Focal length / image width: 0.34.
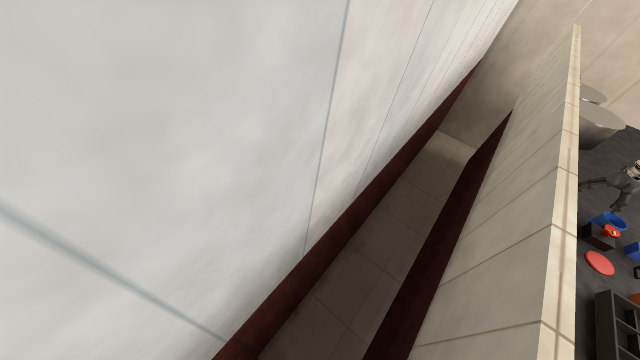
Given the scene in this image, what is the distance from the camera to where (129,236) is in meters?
0.192

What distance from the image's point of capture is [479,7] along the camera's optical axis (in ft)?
2.630

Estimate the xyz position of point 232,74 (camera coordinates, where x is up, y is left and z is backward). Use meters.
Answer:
(0.083, 0.069, -0.185)

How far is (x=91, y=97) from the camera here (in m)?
0.125

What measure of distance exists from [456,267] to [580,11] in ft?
7.645

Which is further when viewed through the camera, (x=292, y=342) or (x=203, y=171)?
(x=292, y=342)

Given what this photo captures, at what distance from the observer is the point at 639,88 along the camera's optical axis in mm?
1740

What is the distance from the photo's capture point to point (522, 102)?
4.638ft

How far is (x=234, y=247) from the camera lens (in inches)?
13.83

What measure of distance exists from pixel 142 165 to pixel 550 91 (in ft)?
4.712

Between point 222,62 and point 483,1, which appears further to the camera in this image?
point 483,1

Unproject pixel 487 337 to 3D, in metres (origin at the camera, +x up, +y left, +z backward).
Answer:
(-0.262, -0.278, -0.392)

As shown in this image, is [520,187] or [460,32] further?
[460,32]

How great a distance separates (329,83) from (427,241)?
1686 millimetres

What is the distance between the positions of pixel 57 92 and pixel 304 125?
0.230 metres

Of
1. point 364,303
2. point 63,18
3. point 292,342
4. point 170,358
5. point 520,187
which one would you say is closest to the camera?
point 63,18

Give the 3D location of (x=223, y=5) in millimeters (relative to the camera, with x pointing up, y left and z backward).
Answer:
(112, 62, -151)

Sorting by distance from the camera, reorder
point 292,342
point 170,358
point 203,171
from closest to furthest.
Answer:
point 203,171 → point 170,358 → point 292,342

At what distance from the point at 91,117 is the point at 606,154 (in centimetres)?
217.4

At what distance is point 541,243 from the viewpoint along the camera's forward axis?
419 millimetres

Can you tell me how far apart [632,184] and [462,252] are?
72.0 cm

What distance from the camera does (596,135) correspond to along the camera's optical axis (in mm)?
1286

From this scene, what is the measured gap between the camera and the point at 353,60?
1.059ft
